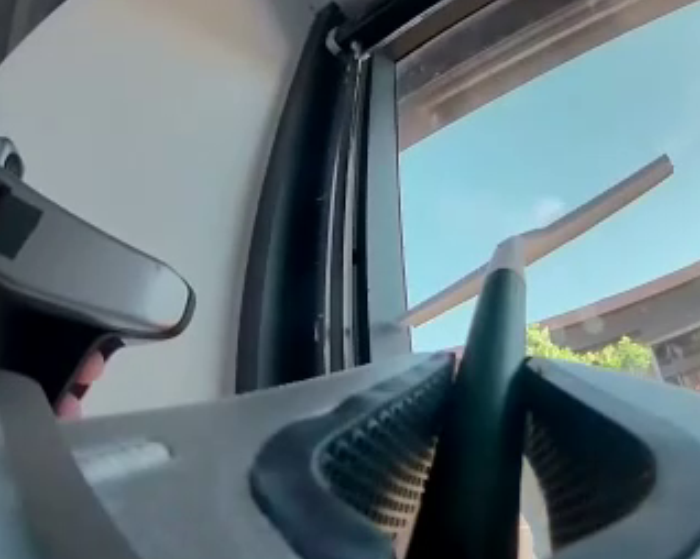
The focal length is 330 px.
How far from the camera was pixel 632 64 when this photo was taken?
0.223 meters

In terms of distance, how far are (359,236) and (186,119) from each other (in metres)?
0.207

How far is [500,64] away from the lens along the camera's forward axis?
13.76 inches

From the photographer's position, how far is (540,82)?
1.021ft

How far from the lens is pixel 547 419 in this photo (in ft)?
0.286

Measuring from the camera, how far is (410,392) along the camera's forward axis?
9.3cm

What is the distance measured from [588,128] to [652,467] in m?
0.352

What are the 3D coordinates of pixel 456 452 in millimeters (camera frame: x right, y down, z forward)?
(28, 53, 95)

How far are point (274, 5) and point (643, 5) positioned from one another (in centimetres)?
51.8

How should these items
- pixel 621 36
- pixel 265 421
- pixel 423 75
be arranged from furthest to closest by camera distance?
pixel 423 75
pixel 621 36
pixel 265 421

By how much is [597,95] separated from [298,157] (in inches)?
13.25

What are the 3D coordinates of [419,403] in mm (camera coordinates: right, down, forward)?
(18, 36, 97)

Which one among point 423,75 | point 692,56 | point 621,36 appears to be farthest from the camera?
point 423,75

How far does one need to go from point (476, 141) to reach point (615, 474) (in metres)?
0.392

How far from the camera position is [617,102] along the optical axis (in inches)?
9.41

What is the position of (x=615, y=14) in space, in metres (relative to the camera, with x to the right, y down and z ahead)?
(0.296, -0.323, 0.233)

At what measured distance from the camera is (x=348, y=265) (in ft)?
0.957

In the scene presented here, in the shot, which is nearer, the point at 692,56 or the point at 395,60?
the point at 692,56

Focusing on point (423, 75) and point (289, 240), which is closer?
point (289, 240)

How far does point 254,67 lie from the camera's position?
1.249ft

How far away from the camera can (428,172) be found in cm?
41.1

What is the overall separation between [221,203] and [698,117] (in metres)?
0.470
